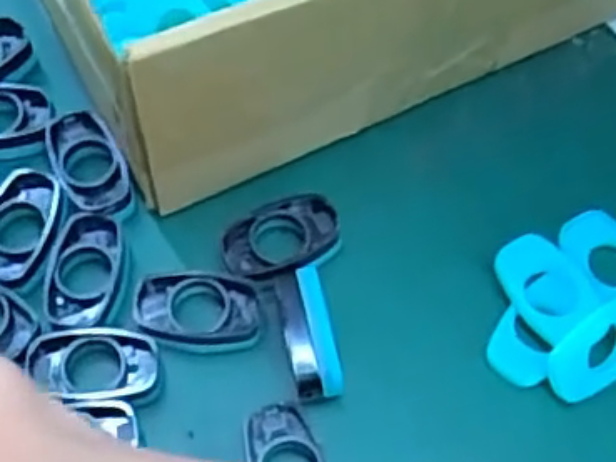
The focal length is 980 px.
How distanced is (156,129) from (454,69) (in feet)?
0.298

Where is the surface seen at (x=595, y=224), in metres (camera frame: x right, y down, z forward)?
(0.077, -0.002, 0.266)

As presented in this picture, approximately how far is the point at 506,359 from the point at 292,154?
80 millimetres

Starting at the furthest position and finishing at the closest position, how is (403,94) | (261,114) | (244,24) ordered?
(403,94)
(261,114)
(244,24)

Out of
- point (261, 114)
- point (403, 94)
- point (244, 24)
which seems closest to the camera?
point (244, 24)

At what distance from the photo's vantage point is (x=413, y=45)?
0.251 meters

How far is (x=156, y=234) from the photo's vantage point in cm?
26.6

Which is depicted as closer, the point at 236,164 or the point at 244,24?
the point at 244,24

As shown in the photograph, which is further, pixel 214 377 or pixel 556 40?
pixel 556 40

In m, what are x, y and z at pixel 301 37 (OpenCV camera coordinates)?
(-0.002, -0.044, 0.225)

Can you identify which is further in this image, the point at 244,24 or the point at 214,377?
the point at 214,377

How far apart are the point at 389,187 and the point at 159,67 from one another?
0.086 meters

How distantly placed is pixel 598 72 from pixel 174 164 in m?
0.131

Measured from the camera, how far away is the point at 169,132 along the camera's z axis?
235 millimetres

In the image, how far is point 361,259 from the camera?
26.5 centimetres

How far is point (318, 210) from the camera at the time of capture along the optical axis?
262mm

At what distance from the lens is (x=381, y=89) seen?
26.3cm

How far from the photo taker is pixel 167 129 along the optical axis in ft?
0.764

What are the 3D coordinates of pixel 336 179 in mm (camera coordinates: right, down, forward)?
(8, -14, 274)

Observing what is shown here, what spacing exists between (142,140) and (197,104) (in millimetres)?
16

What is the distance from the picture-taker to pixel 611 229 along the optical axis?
0.267 m

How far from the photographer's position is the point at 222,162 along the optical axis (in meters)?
0.259
